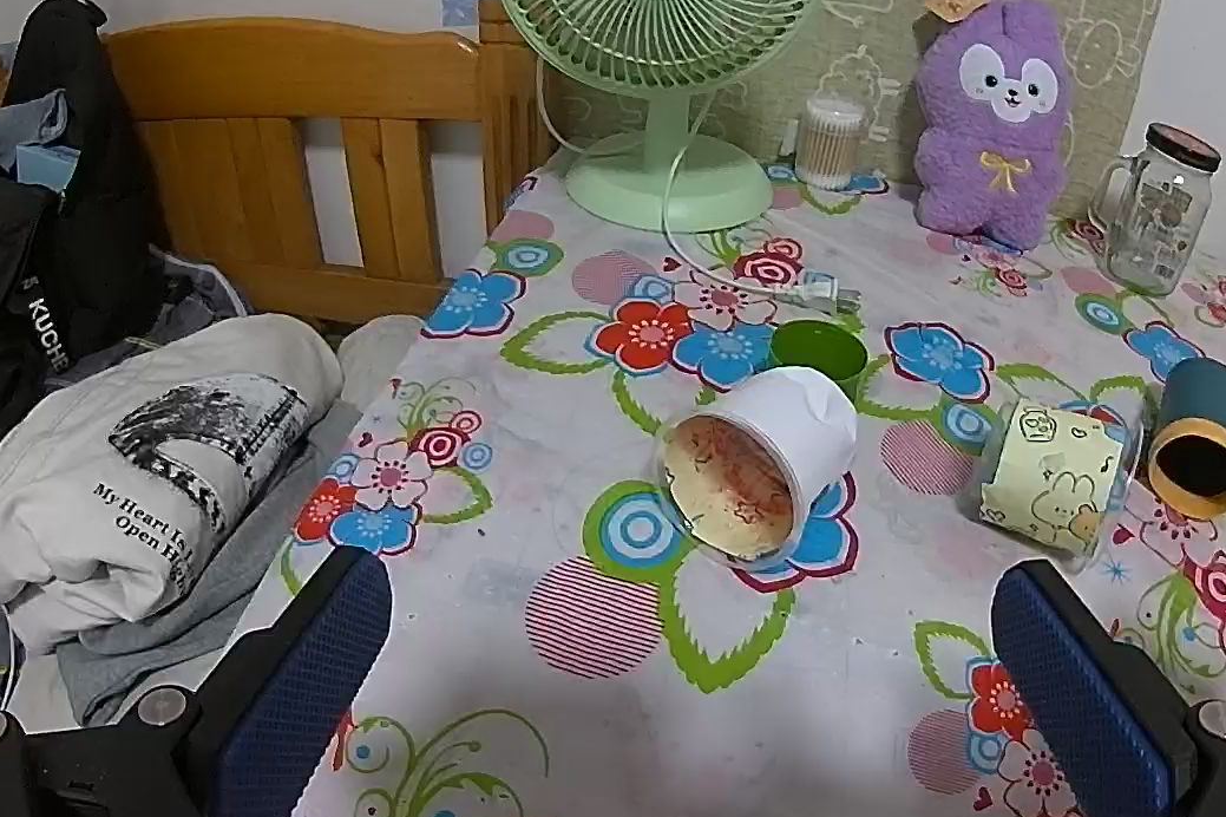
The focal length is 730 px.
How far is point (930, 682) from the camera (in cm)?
26.9
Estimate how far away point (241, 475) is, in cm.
44.6
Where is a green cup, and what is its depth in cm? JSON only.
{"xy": [813, 345], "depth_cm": 39.5}
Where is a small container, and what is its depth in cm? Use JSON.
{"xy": [1154, 222], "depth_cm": 52.1}
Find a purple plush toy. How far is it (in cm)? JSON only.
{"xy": [990, 84], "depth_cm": 54.3}
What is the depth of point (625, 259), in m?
0.517
